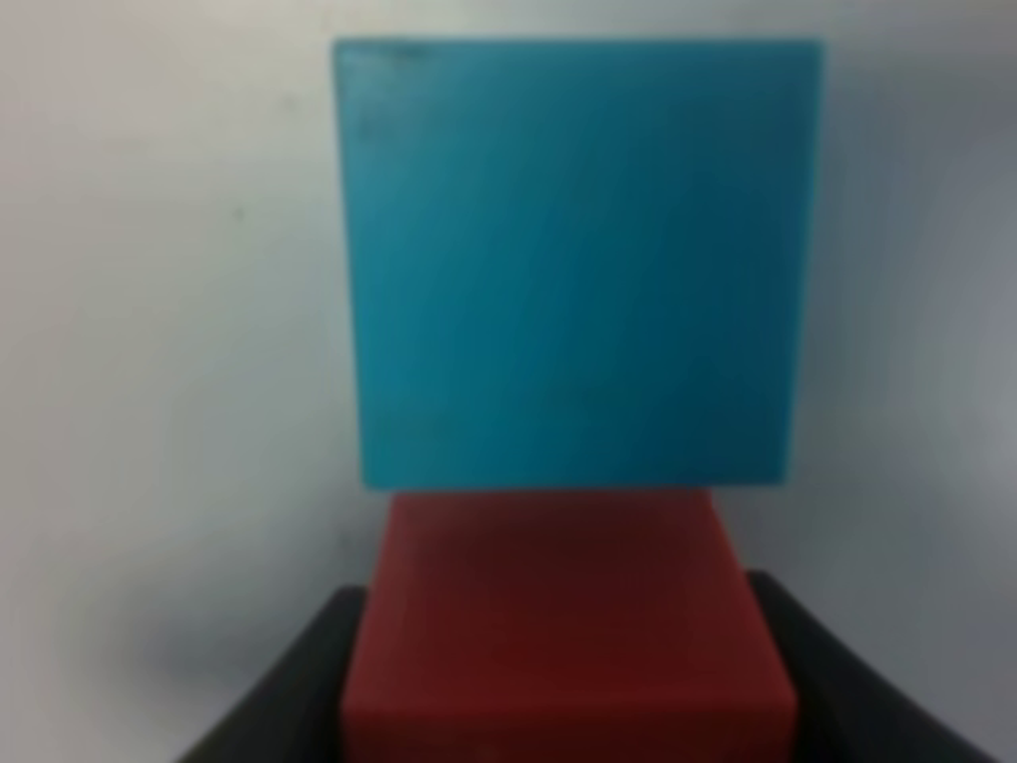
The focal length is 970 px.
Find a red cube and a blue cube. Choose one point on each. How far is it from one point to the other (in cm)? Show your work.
Red cube: at (564, 612), depth: about 10.0 cm
Blue cube: at (576, 263), depth: about 8.6 cm
Difference in the image plane: about 3.4 cm
Depth difference = 10.0 - 8.6 = 1.4 cm
Straight-line distance = sqrt(difference in the image plane^2 + depth difference^2) = sqrt(3.4^2 + 1.4^2) = 3.7 cm
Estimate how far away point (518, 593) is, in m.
0.103
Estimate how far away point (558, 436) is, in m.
0.091
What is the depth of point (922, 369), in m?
0.133
